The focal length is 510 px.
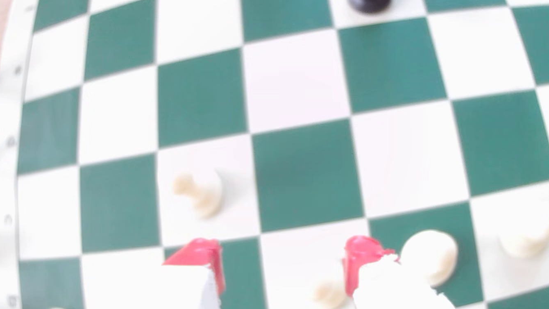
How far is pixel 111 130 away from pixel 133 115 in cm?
1.2

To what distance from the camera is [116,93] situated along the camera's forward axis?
0.20 m

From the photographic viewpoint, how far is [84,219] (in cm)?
19.0

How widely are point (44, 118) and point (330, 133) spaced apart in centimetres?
12.9

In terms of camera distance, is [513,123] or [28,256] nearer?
[513,123]

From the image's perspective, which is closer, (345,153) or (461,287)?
(461,287)

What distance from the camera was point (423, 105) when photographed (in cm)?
17.8

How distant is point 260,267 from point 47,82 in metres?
0.13

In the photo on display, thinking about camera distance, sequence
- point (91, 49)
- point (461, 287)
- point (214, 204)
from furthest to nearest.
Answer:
point (91, 49) > point (214, 204) > point (461, 287)

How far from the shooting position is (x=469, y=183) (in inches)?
6.55

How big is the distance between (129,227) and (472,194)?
12.7 cm

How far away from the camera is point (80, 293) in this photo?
18.2 centimetres

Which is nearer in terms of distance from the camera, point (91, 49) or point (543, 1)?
point (543, 1)

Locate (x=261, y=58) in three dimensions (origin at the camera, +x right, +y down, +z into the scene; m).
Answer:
(-0.005, -0.037, 0.195)

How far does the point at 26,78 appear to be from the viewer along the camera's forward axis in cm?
21.8

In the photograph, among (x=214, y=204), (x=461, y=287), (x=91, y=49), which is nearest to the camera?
(x=461, y=287)

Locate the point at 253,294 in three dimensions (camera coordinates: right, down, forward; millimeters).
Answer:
(-8, 49, 170)

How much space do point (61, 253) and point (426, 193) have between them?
14.5 cm

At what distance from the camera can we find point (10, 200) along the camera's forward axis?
201 millimetres

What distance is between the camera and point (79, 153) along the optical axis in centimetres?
20.0

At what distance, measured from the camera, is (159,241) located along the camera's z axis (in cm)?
18.2

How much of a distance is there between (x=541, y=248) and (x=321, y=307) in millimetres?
76

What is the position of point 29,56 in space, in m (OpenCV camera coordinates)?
(-0.125, -0.049, 0.222)
